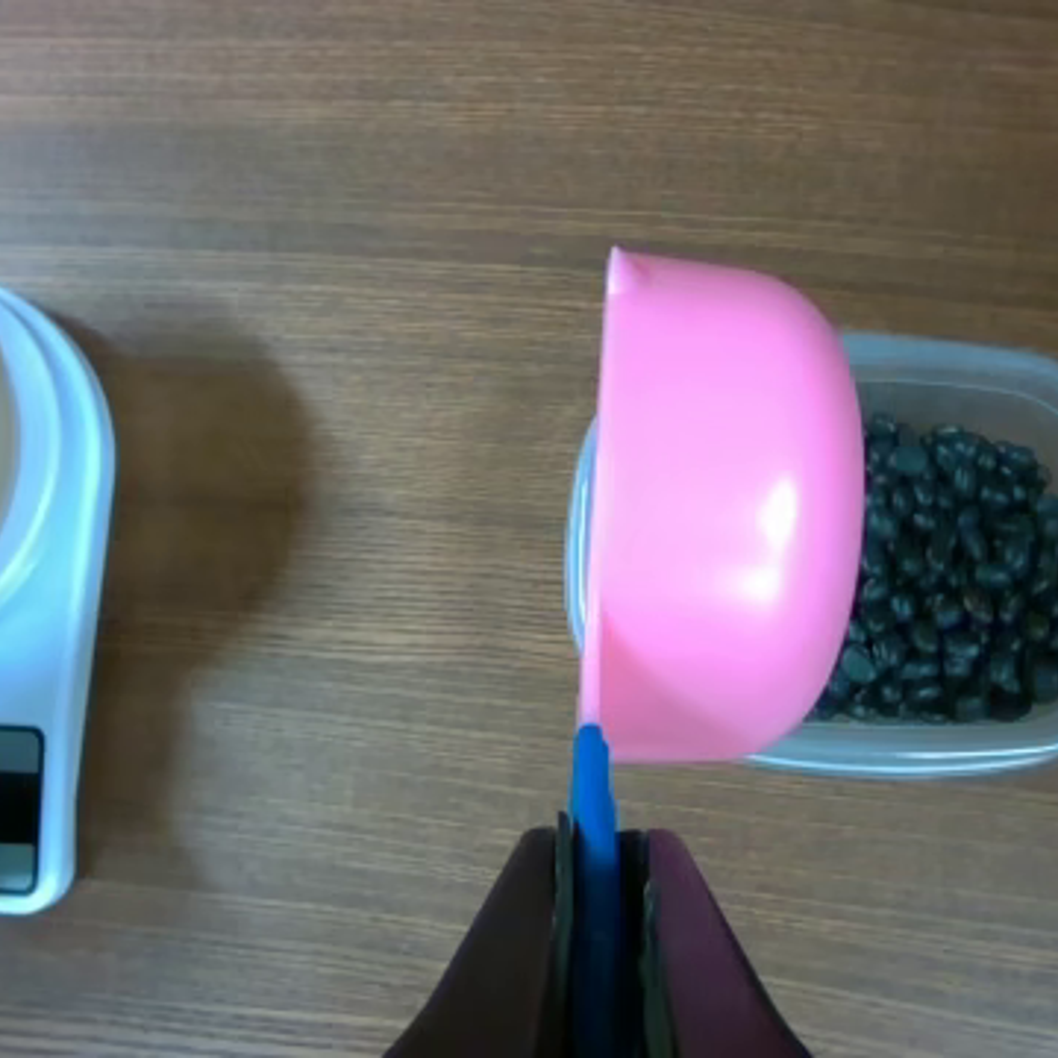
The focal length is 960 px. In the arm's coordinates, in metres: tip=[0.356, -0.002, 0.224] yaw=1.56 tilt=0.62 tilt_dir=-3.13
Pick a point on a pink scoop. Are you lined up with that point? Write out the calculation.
Pink scoop: at (727, 421)
Where the gripper would land if lowered straight down: (613, 759)
Gap right in the picture ≈ 0.012 m
Gap up in the picture ≈ 0.048 m
Picture right, in the arm's axes = (cos(yaw), sin(yaw)) = (cos(1.56), sin(1.56)) = (0.011, 1.000)
Picture up, in the arm's axes = (-sin(yaw), cos(yaw)) = (-1.000, 0.011)
Move = gap right × picture right + gap up × picture up = 0.012 × (0.011, 1.000) + 0.048 × (-1.000, 0.011) = (-0.048, 0.013) m
New position = tip + move = (0.356, -0.002) + (-0.048, 0.013) = (0.308, 0.011) m
Length of the move = √((-0.048)² + 0.013²) = 0.050 m
Lined up (within 0.02 m)? 0.050 ≥ 0.02, so no
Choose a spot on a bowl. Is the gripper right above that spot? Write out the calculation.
Bowl: at (1021, 398)
Where the gripper would land if lowered straight down: (613, 759)
Gap right in the picture ≈ 0.119 m
Gap up in the picture ≈ 0.108 m
Picture right, in the arm's axes = (cos(yaw), sin(yaw)) = (cos(1.56), sin(1.56)) = (0.011, 1.000)
Picture up, in the arm's axes = (-sin(yaw), cos(yaw)) = (-1.000, 0.011)
Move = gap right × picture right + gap up × picture up = 0.119 × (0.011, 1.000) + 0.108 × (-1.000, 0.011) = (-0.107, 0.120) m
New position = tip + move = (0.356, -0.002) + (-0.107, 0.120) = (0.249, 0.118) m
Length of the move = √((-0.107)² + 0.120²) = 0.161 m
Lined up (within 0.02 m)? 0.161 ≥ 0.02, so no
